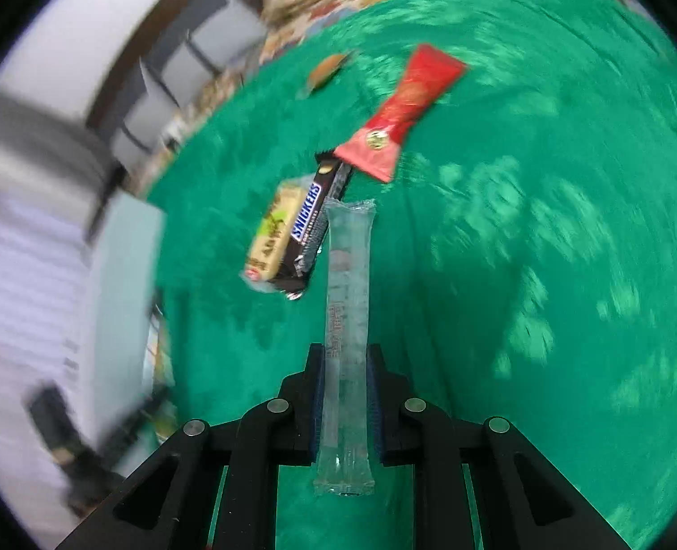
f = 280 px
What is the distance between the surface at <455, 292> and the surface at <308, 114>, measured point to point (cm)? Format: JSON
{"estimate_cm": 23.0}

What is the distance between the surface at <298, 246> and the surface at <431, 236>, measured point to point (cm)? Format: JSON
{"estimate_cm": 8.2}

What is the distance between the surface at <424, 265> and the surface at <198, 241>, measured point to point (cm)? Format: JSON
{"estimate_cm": 24.9}

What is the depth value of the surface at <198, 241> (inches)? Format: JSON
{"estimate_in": 11.3}

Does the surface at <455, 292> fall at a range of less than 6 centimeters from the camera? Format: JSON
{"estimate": false}

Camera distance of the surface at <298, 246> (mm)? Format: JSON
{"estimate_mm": 175}

